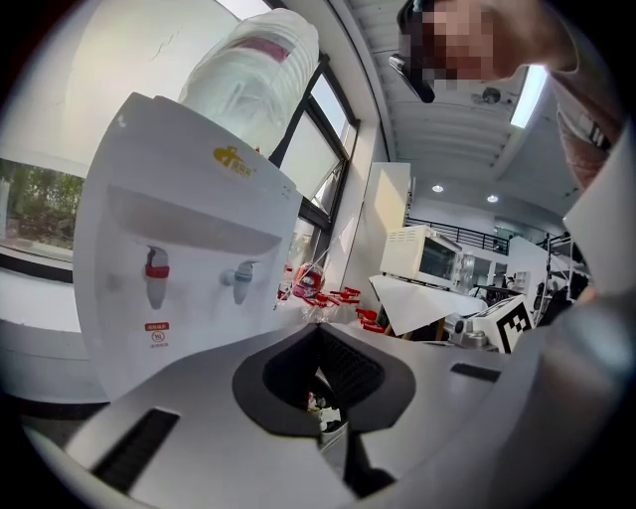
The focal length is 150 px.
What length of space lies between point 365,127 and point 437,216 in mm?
6704

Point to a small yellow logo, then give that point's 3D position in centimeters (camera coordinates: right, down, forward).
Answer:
(233, 157), at (-10.2, -11.5, 15.1)

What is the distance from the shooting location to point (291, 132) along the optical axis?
2.723 feet

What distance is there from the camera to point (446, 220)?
5.728 m

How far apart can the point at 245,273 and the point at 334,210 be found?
1.494m

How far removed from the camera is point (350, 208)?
1.528 metres

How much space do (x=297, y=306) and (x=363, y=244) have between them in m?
0.885

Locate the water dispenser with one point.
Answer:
(189, 249)

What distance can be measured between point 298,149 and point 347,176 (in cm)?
72.4

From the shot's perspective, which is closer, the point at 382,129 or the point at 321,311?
the point at 321,311

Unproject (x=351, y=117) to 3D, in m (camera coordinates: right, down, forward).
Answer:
(0.446, -1.768, 1.566)

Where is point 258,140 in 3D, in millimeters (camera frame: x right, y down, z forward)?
(-107, -205, 229)

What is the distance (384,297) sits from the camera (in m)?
0.672

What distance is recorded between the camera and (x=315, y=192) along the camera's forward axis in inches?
57.69

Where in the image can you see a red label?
(155, 331)

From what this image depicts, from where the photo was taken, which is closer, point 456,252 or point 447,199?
point 456,252

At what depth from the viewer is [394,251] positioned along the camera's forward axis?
2.494ft

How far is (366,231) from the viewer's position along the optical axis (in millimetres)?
1418

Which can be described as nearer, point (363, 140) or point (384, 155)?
point (363, 140)

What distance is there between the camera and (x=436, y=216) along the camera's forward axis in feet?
19.550
